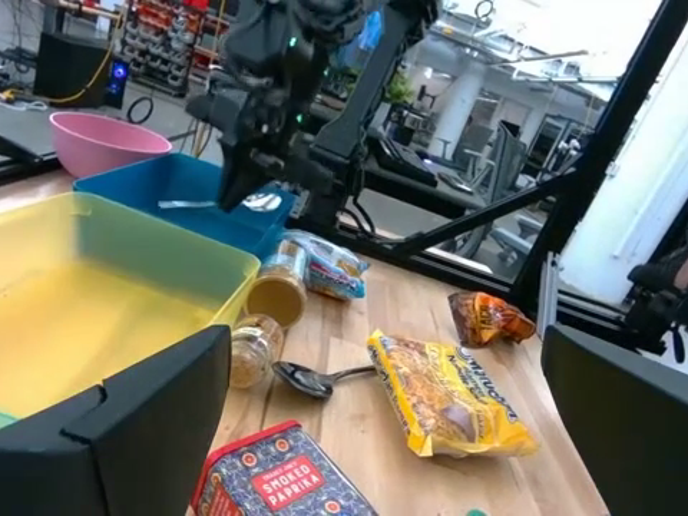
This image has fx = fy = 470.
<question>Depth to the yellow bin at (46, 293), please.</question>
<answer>38.2 cm or so.</answer>
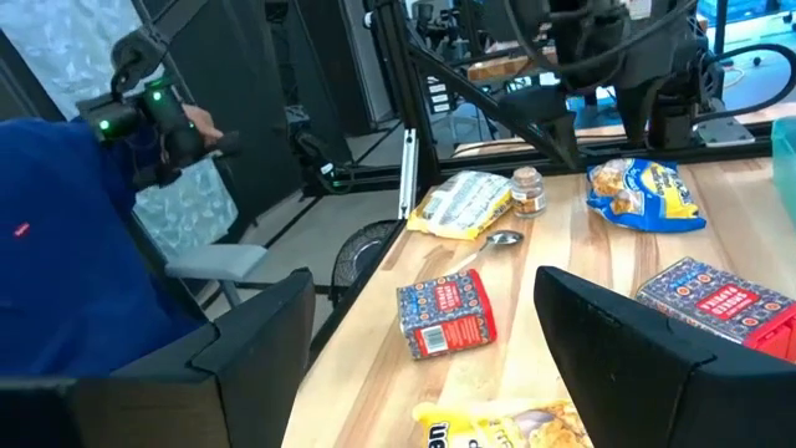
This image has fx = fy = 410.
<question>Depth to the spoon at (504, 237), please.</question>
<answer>49.5 cm or so.</answer>
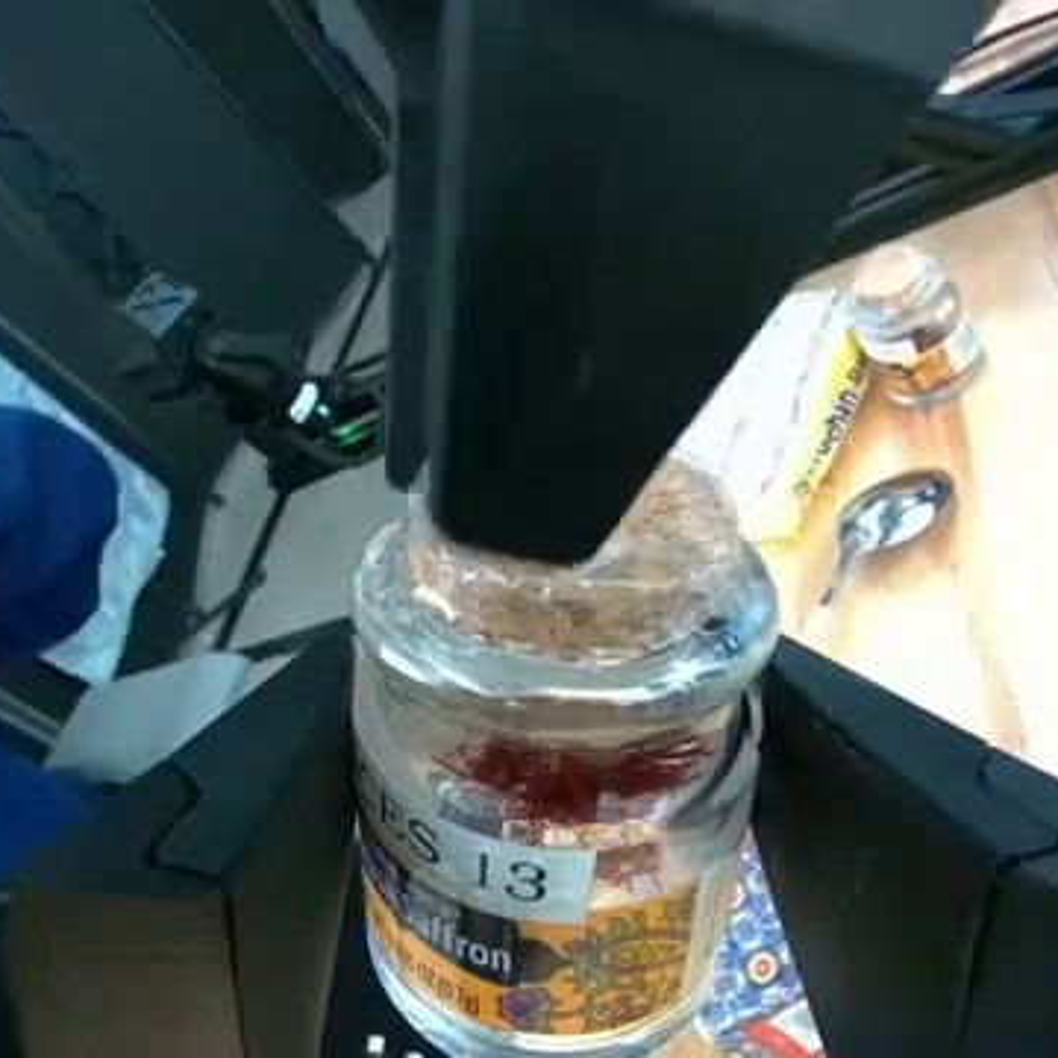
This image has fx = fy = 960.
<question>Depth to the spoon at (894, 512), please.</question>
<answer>36.0 cm or so.</answer>
